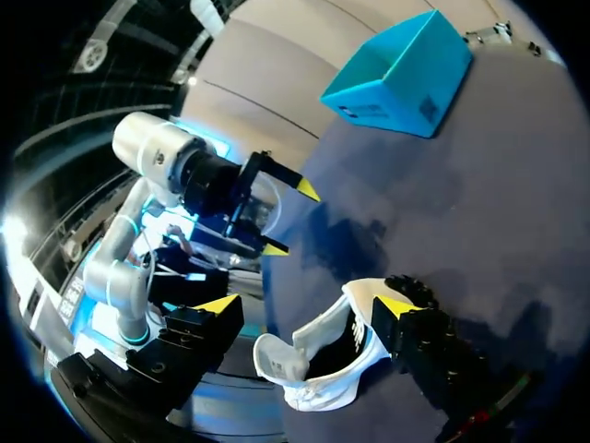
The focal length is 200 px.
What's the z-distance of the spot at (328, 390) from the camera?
0.166 m
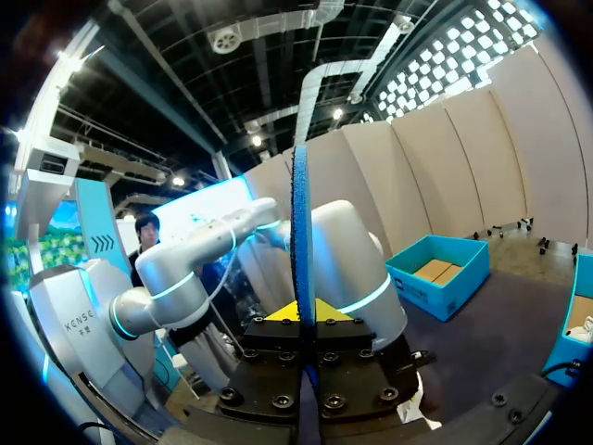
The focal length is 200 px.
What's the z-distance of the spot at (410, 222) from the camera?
2.040 m
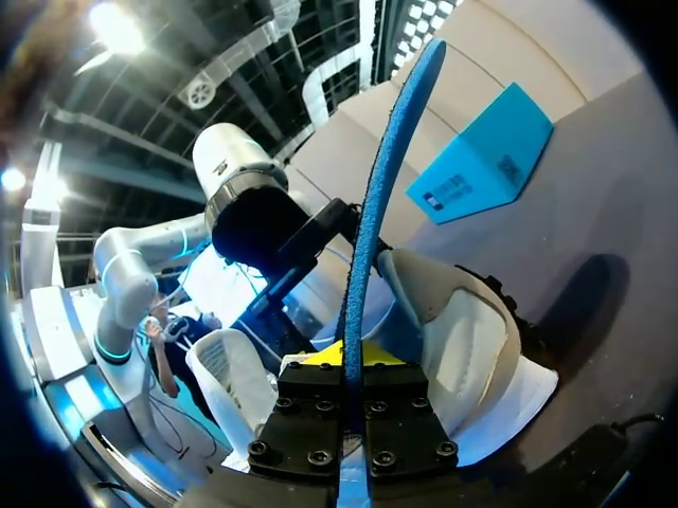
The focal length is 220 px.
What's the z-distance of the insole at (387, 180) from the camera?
0.074 m
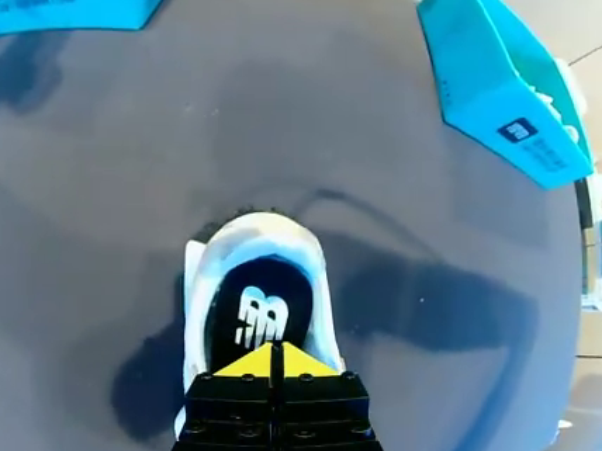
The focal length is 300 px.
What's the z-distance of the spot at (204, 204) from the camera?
0.240 m
